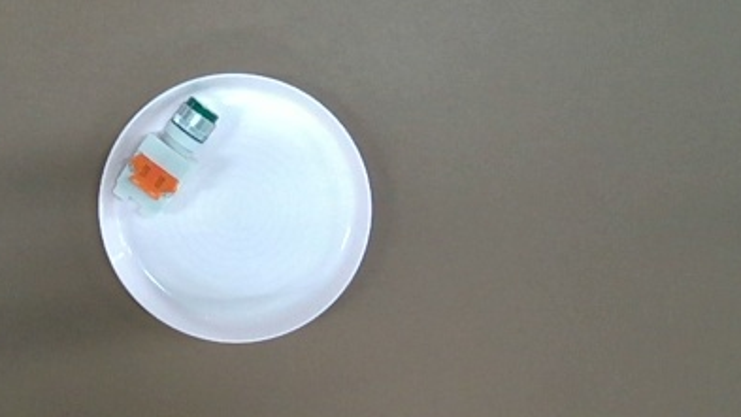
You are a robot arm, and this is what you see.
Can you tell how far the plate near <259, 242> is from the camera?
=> about 51.5cm
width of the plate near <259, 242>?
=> about 18.5cm
